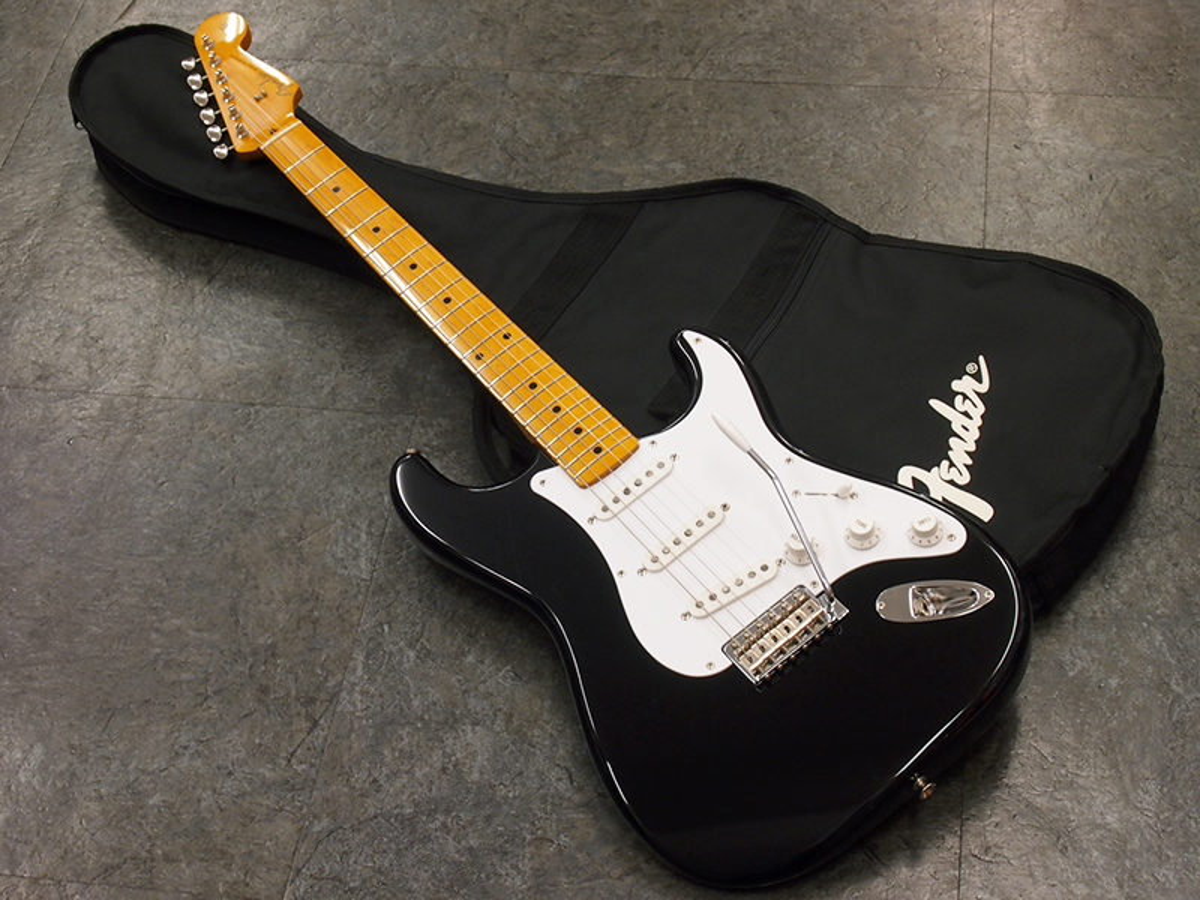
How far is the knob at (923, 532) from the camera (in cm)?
150.0
